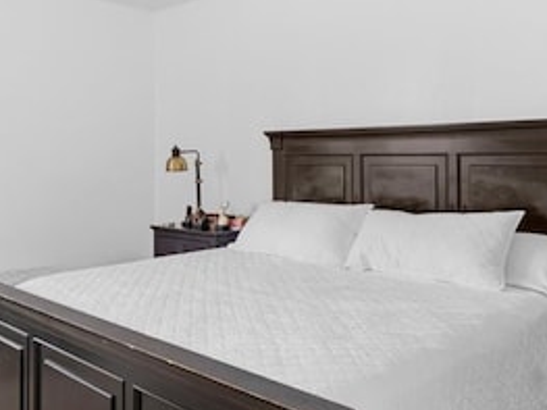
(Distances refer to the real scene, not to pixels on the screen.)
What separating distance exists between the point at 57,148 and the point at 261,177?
1.66 metres

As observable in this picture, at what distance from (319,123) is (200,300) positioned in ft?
6.74

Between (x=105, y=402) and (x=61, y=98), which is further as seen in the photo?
(x=61, y=98)

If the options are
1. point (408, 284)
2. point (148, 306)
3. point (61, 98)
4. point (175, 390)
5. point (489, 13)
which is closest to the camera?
point (175, 390)

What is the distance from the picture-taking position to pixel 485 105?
3466mm

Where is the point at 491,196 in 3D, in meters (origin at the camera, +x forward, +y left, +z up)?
(3.38, -1.17, 0.05)

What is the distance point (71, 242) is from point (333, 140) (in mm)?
2371

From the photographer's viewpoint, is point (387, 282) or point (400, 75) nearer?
point (387, 282)

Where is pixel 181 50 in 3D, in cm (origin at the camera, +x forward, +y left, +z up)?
(524, 79, 134)

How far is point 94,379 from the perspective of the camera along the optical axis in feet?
6.94

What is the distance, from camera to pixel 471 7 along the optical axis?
3467mm

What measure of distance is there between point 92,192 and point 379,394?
3.96m

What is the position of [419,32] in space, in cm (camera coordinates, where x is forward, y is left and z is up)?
(369, -87, 104)

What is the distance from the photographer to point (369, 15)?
12.8 feet

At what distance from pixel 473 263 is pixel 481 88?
1.17m

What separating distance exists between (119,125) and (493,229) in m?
3.44

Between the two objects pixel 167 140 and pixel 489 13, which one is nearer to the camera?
pixel 489 13

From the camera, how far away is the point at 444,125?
11.4 ft

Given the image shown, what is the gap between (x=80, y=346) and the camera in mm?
2167

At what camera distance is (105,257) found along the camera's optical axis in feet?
17.3

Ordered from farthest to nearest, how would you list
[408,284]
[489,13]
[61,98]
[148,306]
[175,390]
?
[61,98], [489,13], [408,284], [148,306], [175,390]

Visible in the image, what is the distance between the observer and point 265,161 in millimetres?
4645

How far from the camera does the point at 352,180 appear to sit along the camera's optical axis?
13.1ft
